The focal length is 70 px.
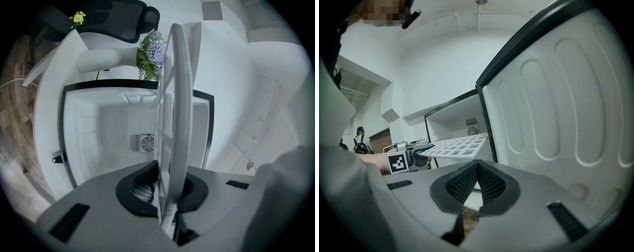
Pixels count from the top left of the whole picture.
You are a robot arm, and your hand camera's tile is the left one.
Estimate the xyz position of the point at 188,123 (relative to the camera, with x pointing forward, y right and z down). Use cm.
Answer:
(4.5, 1.9, -0.1)

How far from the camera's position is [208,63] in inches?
20.66

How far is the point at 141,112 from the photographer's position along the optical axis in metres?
0.348

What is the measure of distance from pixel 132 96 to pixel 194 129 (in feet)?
0.702

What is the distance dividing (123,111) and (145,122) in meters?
0.112

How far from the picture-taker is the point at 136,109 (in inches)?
13.39

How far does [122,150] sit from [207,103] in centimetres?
40.2

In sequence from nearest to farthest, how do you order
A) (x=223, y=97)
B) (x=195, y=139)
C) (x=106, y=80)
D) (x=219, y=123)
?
(x=106, y=80) < (x=195, y=139) < (x=223, y=97) < (x=219, y=123)

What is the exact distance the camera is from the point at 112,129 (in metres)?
0.326

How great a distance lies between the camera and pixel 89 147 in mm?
227

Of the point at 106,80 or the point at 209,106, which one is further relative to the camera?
the point at 209,106

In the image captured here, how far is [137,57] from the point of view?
17.7 cm

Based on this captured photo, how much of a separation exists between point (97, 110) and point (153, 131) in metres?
0.278

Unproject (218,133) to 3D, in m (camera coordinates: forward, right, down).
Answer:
(0.964, 0.947, 0.143)

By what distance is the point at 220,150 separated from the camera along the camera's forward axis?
1161mm

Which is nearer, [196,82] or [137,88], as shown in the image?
[137,88]

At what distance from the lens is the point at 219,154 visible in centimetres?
120.1
